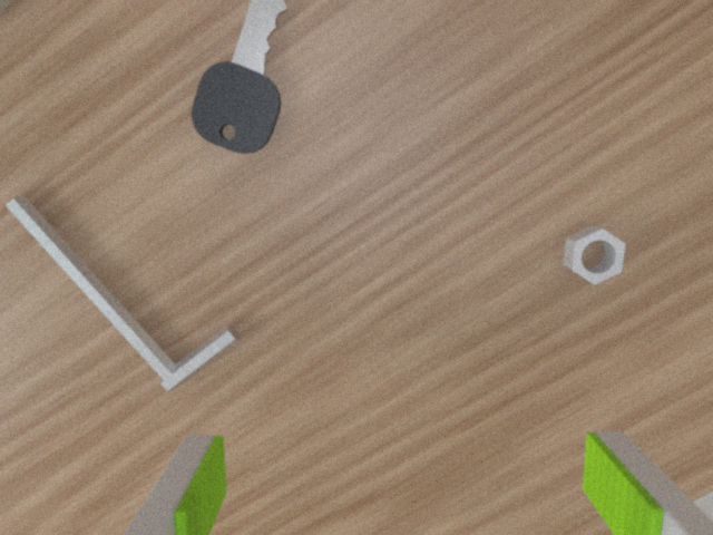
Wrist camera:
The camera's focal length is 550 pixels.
Tell me the distance from the camera to pixel (x=497, y=314). Answer in cm. A rough figure will do.
Answer:
15 cm
Looking at this photo, what's the depth of the nut at (x=608, y=259)? Answer in cm. A rough figure will do.
Answer:
15 cm
Compute the depth of the hex key at (x=116, y=310) in camera coordinates. Answer in cm. A rough figure will do.
Answer:
15 cm
Depth reading at pixel (x=87, y=132)? Answer in cm. A rough figure will do.
Answer:
14 cm
